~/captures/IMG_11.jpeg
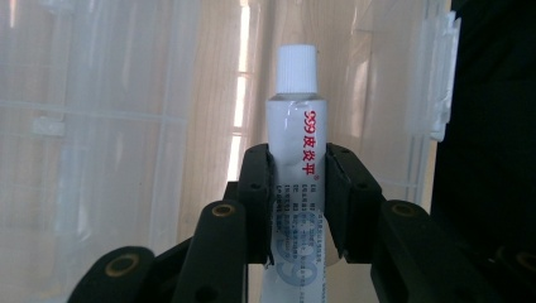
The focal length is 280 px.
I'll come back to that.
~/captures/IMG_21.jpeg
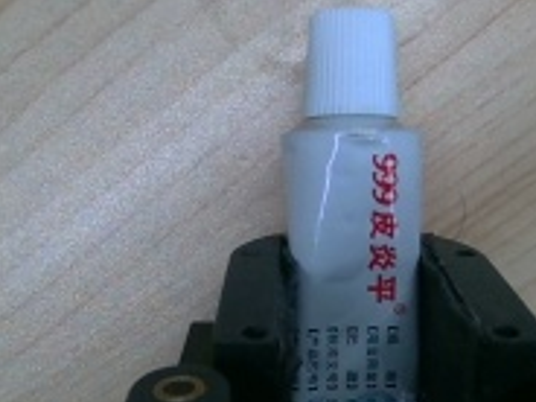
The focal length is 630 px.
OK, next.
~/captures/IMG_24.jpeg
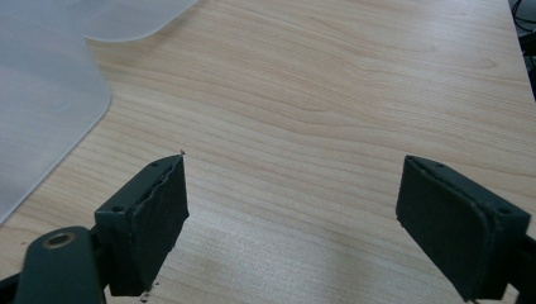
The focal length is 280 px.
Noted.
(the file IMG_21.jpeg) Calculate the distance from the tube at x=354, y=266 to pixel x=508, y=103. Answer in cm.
5.0 centimeters
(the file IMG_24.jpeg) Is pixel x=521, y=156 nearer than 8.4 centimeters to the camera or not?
no
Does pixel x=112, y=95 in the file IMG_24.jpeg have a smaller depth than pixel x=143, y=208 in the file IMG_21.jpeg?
no
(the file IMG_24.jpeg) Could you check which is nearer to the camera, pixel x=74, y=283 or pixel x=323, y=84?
pixel x=74, y=283
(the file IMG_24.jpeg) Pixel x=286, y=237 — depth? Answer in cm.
13.0 centimeters
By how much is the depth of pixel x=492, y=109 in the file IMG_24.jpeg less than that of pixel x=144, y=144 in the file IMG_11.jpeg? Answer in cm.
7.4 centimeters
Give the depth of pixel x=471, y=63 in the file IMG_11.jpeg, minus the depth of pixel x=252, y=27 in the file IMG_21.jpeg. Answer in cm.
14.0 centimeters
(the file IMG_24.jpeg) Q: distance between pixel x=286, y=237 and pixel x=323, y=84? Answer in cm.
10.6 centimeters
